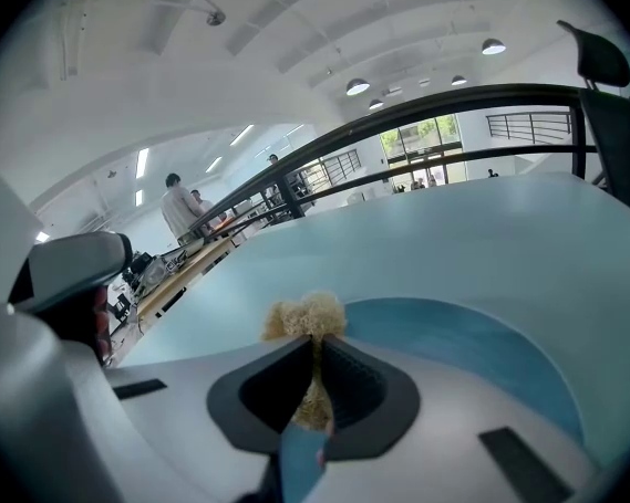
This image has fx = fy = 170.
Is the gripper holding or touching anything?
Yes, its black jaws appear to be gripping a tan, fuzzy, sponge-like object.
In this photo, does point (379, 336) lie less than 8.9 centimetres from the point the shot was taken from? (Y/N)
N
Depth-wise, which is further back, point (402, 222) or the sponge located at (305, 318)? Reply in plain English.
Point (402, 222).
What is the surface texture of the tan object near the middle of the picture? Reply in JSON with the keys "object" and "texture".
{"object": "tan object", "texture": "rough and fuzzy"}
Tell me the distance from the viewpoint to point (429, 289). Answer in cm. Reply in plain English.
It's 16.1 centimetres away.
How far is point (226, 139) from where the picture was taken in cm? Reply in plain English.
Roughly 414.5 centimetres.
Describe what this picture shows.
A wide-angle view from a gripper over a pale blue-green tabletop with a darker blue rounded area, in a bright, white-walled room with black railings, hanging lamps and people in the background.
